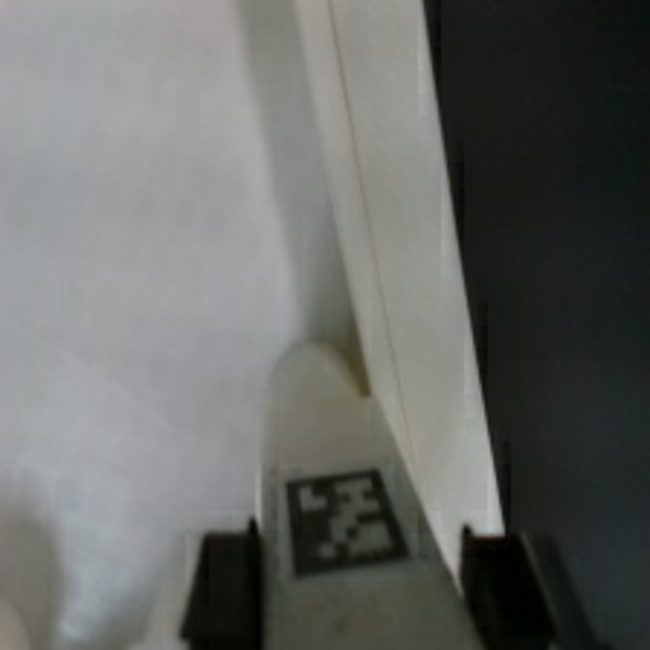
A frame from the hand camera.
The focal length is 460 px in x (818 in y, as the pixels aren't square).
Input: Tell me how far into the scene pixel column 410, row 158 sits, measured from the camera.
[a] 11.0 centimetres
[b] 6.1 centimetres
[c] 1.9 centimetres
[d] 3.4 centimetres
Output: [a] 11.0 centimetres
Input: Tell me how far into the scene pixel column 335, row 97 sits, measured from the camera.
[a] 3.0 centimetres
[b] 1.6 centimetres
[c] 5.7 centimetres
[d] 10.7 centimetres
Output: [d] 10.7 centimetres
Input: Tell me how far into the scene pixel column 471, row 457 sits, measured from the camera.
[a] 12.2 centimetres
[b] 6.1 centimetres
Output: [a] 12.2 centimetres
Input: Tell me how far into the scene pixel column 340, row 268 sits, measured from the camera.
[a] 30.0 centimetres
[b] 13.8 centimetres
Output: [b] 13.8 centimetres
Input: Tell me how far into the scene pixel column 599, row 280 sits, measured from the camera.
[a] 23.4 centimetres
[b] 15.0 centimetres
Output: [b] 15.0 centimetres
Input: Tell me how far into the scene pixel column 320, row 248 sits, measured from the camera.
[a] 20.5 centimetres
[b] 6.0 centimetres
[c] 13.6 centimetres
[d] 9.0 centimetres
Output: [c] 13.6 centimetres
